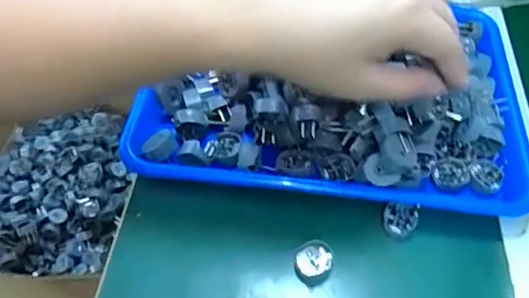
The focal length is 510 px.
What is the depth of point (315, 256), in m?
0.381
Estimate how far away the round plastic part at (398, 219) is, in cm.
38.9
